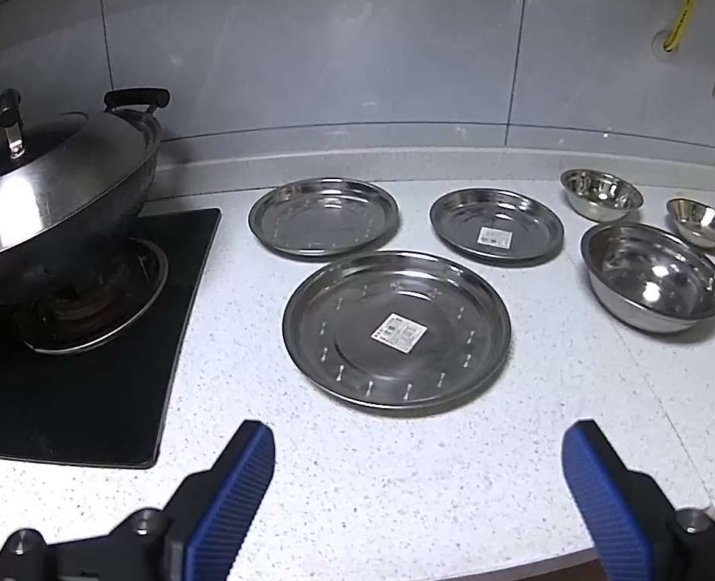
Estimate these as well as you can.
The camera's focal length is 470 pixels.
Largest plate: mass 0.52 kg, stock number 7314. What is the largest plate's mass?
The largest plate's mass is 0.52 kg.

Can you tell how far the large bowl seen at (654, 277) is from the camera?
It's about 0.490m away.

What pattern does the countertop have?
The countertop has small speckles all over it.

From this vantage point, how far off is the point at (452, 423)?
It's roughly 0.363m from the lens.

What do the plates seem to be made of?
The plates seem to be made of stainless steel.

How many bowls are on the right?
There are three bowls on the right.

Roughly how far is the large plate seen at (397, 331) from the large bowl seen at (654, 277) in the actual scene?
approx 0.328m

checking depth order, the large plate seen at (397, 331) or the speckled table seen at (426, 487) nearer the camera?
I'd say the speckled table.

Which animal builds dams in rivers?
Beavers build dams in rivers.

